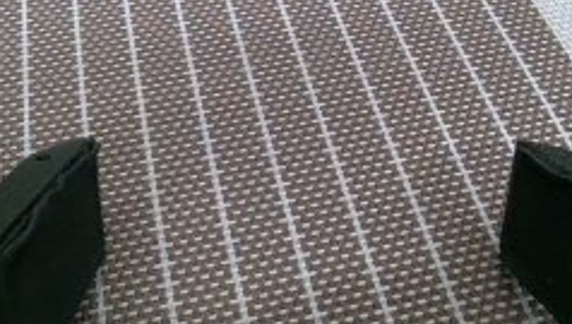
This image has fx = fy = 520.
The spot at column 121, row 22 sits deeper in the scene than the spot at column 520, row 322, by 2.8cm.
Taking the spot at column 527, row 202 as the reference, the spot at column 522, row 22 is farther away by 4.7cm.
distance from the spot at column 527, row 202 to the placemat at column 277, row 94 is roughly 5.7cm
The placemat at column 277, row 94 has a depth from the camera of 11.9cm.
